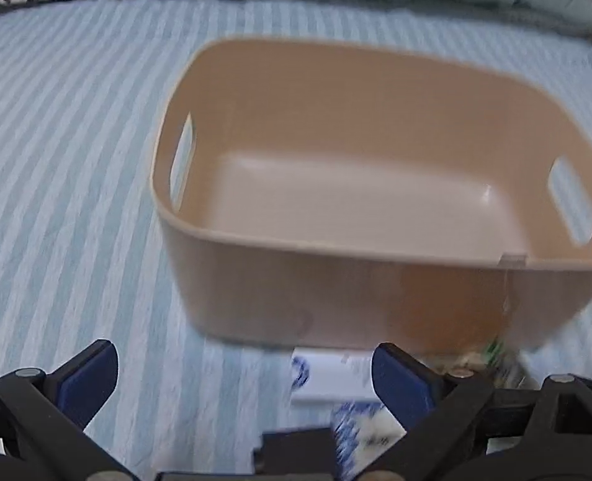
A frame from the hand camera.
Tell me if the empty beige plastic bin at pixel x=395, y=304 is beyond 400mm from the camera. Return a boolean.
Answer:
false
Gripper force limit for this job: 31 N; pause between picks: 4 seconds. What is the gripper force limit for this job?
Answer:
The gripper force limit is 31 N.
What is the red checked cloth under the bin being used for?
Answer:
The cloth under the bin is not red checked; it has blue and white stripes.
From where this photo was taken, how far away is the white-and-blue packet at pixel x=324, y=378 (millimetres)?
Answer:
The camera depth at the white-and-blue packet at pixel x=324, y=378 is 266mm.
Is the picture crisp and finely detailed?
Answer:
No, the picture is rather soft, and small details look blurry.
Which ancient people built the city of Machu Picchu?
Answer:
The Inca
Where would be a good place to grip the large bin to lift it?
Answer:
By the cut-out handles at its ends
